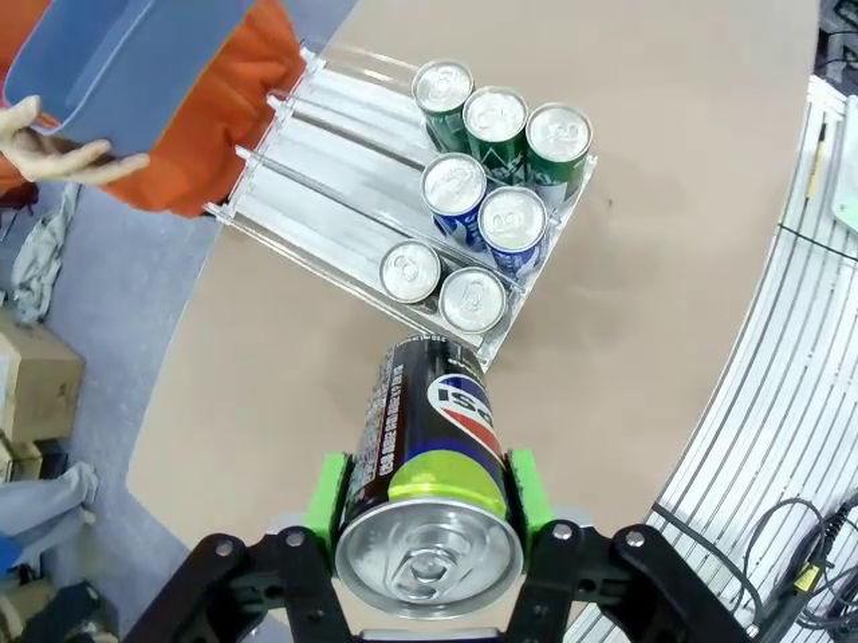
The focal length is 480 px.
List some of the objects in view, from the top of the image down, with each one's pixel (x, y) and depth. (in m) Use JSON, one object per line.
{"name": "green beverage can", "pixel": [440, 89], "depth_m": 0.369}
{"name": "green beverage can", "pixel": [495, 118], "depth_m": 0.357}
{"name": "green beverage can", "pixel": [559, 137], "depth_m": 0.345}
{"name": "blue beverage can", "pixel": [453, 186], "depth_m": 0.360}
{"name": "blue beverage can", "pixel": [512, 221], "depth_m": 0.350}
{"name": "cardboard box", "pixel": [40, 377], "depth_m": 1.469}
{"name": "green beverage can", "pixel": [428, 532], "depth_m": 0.107}

